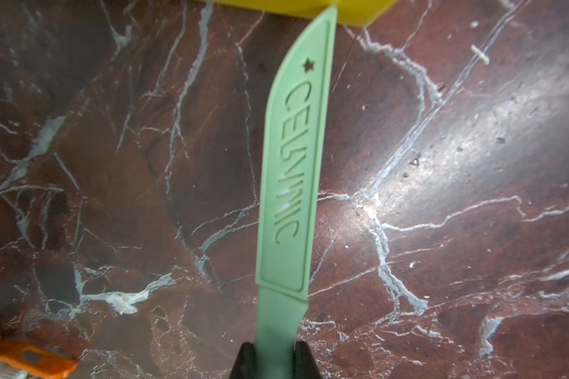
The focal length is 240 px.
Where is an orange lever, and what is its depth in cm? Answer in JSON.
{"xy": [6, 352], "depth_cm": 20.9}
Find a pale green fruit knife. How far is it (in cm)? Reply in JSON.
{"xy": [299, 93], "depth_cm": 7.2}
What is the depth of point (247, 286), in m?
0.157
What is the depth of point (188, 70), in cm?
11.0
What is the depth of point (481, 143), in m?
0.103
